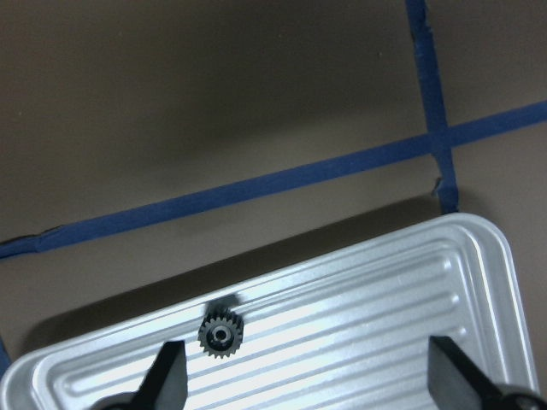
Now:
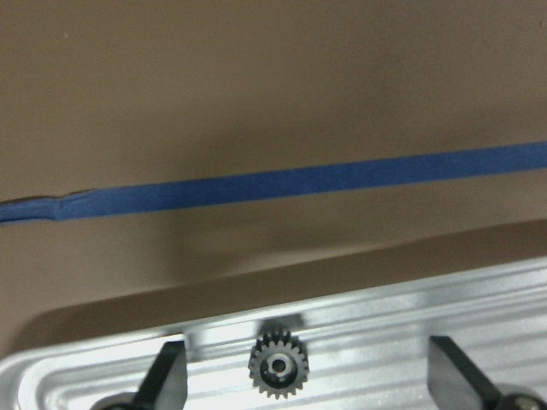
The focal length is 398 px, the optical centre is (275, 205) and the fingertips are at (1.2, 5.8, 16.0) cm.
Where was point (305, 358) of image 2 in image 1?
[238, 327]
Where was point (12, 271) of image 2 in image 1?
[11, 294]
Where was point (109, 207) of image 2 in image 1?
[77, 237]
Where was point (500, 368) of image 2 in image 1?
[387, 313]
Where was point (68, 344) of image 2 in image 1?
[65, 341]
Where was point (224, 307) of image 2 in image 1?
[177, 297]
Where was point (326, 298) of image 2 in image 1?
[250, 281]
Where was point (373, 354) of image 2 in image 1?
[290, 317]
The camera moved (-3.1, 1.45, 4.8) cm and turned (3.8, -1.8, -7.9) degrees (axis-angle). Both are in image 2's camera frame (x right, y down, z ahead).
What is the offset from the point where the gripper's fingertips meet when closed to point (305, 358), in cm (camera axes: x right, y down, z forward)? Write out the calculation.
Same point in image 1: (238, 327)
Lens distortion: small
Corrected for the turn = (238, 327) rotated by (-3.8, 1.8, 7.9) degrees = (231, 350)
Shift in x = 231 - 305 = -74 px
Pixels from centre = 231 - 275 = -44 px
Depth = (focal length × move right - pixels from centre × move ahead) / shift = (398 × (-3.1) - (-44) × 4.8) / (-74) = (-1233.8 - (-211.2)) / (-74) = -1022.6 / (-74) = 13.8 cm
Right of the camera = (x - centre x) × depth / focal length = (305 - 275) × 13.8 / 398 = 1.0 cm
Down from the camera = (y - centre y) × depth / focal length = (358 - 205) × 13.8 / 398 = 5.3 cm
Offset = (right, down, depth) - fingertips = (1.0, 5.3, 13.8) - (1.2, 5.8, 16.0) = (-0.2, -0.5, -2.2) cm
Between the fingers? yes
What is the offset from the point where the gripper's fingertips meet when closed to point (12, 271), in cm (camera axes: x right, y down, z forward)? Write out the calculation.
Same point in image 1: (11, 294)
Lens distortion: small
Corrected for the turn = (11, 294) rotated by (-3.8, 1.8, 7.9) degrees = (14, 284)
Shift in y = 284 - 271 = 13 px
Pixels from centre = 284 - 205 = 79 px
Depth = (focal length × move down - pixels from centre × move ahead) / shift = (398 × 1.45 - 79 × 4.8) / 13 = (577.1 - 379.2) / 13 = 197.9 / 13 = 15.2 cm
Right of the camera = (x - centre x) × depth / focal length = (12 - 275) × 15.2 / 398 = -10.0 cm
Down from the camera = (y - centre y) × depth / focal length = (271 - 205) × 15.2 / 398 = 2.5 cm
Offset = (right, down, depth) - fingertips = (-10.0, 2.5, 15.2) - (1.2, 5.8, 16.0) = (-11.2, -3.3, -0.8) cm
Between the fingers? no
